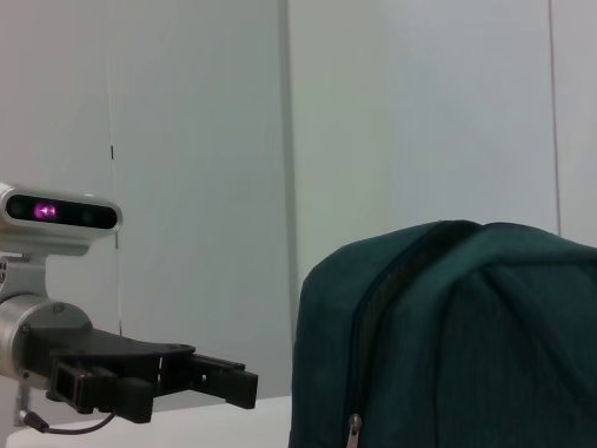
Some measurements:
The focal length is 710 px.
Q1. Does the camera see the surface at (205,295) at a greater distance than the surface at (329,123)?
A1. Yes

Q2. How far does the camera sit from the surface at (256,234)? In m, please. Just the number.
A2. 1.39

Q3. Is it the surface at (19,439) or the surface at (80,99) that's closer to the camera?
A3. surface at (19,439)

Q4. What's the distance between the surface at (80,99) and the surface at (27,67)? In m, please. Just the number.
A4. 0.10

Q5. For this image, determine the depth of the surface at (279,215). In m, please. Just the number.
A5. 1.40

